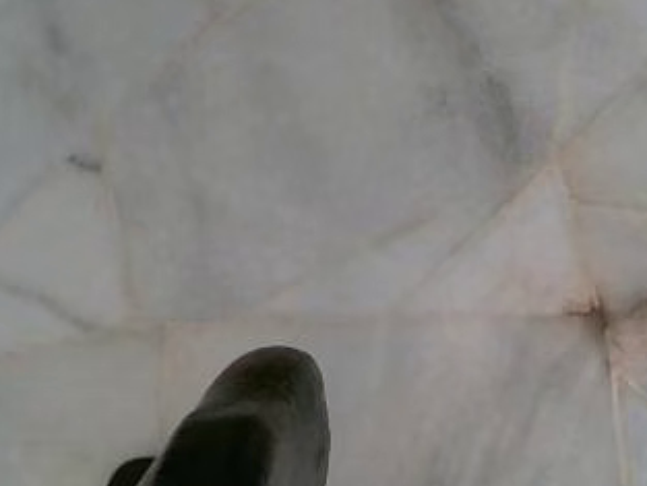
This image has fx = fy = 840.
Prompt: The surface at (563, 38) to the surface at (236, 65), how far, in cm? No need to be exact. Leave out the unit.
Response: 29

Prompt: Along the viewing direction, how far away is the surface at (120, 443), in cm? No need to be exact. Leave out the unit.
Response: 69

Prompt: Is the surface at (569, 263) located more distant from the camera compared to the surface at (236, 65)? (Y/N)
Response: N.

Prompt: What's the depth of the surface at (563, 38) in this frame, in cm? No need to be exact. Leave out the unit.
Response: 75

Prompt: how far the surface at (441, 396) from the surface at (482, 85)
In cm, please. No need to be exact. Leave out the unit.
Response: 28

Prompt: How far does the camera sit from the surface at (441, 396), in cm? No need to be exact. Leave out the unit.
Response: 66

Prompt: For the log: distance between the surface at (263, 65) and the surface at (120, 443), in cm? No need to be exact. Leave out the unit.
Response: 35

